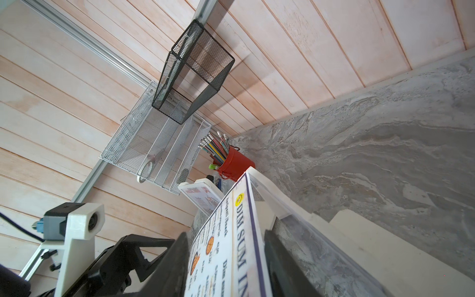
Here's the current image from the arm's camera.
* **Up/down (gripper camera) from the tool axis to the Dim Sum Inn menu:** down
